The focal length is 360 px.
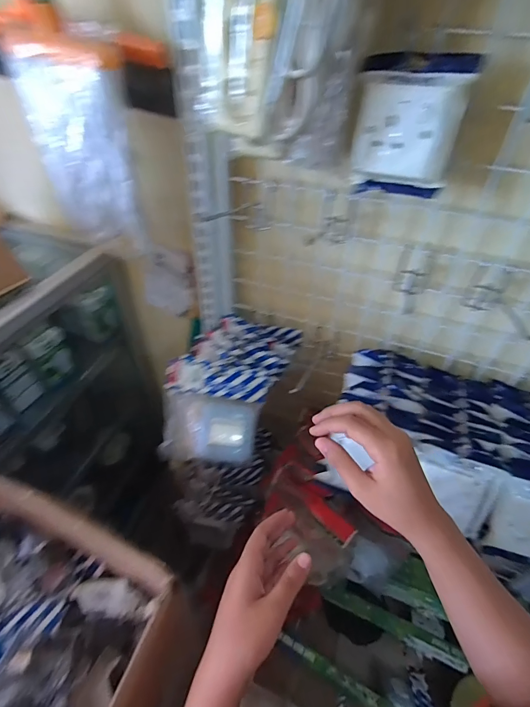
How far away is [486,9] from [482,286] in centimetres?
30.9

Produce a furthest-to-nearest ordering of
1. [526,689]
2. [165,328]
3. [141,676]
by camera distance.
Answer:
[165,328], [141,676], [526,689]

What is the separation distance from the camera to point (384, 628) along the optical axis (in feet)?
3.328

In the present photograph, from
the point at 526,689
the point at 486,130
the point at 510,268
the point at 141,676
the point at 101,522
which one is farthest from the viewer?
the point at 101,522

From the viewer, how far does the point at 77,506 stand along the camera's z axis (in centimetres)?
101.9

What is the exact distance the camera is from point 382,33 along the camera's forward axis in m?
0.371

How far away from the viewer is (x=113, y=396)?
1.099 m

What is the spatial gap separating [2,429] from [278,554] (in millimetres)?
585

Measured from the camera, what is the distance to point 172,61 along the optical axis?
45.1 centimetres

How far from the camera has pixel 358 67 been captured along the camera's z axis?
373 millimetres

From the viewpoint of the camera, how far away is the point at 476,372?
0.648 metres

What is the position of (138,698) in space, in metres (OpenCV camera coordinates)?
(-0.107, 0.291, 0.307)

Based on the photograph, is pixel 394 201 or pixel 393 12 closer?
pixel 393 12

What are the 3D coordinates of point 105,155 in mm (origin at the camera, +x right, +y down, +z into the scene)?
(-212, -263, 484)

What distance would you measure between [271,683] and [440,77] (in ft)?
4.497

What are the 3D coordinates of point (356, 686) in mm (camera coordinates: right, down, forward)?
(241, 878, 961)

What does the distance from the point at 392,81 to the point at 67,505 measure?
1156 millimetres

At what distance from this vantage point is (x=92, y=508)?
1056 mm

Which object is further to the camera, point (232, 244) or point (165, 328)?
point (165, 328)

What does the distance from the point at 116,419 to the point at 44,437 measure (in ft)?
0.807

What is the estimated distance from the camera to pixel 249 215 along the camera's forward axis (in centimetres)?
57.9

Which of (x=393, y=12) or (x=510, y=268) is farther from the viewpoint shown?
(x=510, y=268)

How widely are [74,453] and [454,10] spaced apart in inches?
46.30
